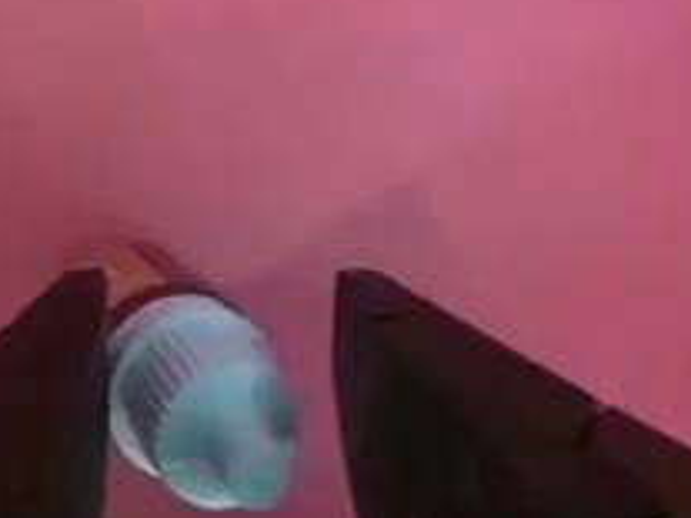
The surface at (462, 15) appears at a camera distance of 5.8 inches.
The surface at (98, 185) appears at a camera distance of 5.3 inches.
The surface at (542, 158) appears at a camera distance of 6.1 inches.
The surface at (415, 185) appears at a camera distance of 5.9 inches.
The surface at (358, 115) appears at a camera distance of 5.7 inches.
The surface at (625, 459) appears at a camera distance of 2.9 inches.
